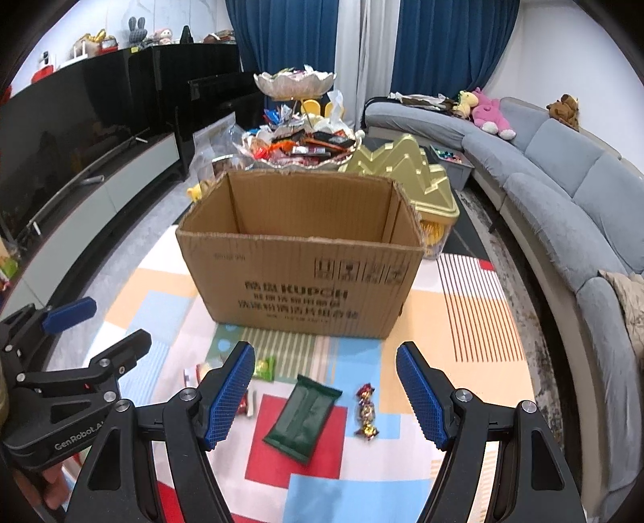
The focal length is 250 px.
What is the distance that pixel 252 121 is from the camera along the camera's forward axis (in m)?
2.01

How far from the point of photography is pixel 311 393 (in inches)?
9.85

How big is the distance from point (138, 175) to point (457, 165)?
1986 millimetres

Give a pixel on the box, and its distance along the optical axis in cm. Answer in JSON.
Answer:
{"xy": [300, 278], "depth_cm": 22.9}

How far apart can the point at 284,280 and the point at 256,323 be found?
98 millimetres

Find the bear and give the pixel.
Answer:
[196,192]

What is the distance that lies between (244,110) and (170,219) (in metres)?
1.28

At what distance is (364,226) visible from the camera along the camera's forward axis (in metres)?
0.35

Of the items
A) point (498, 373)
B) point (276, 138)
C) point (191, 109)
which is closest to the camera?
point (498, 373)

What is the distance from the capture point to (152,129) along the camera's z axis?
4.021 feet

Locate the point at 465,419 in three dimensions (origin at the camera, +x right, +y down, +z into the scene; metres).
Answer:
(0.045, 0.046, 0.061)

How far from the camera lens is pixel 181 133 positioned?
1.33 meters

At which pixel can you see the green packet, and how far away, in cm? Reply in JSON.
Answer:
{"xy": [303, 419], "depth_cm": 23.1}

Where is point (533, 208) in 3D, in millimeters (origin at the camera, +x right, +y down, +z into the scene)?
(861, -286, 732)

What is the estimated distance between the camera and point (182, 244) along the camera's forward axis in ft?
0.69

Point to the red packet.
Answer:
(244, 404)

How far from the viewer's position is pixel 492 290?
1.231 ft

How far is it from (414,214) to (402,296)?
0.275ft

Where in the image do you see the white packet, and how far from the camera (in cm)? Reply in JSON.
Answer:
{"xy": [192, 372], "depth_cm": 26.2}

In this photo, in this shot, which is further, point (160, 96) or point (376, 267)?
point (160, 96)

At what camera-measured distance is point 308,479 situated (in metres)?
0.19

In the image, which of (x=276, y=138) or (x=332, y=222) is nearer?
(x=332, y=222)
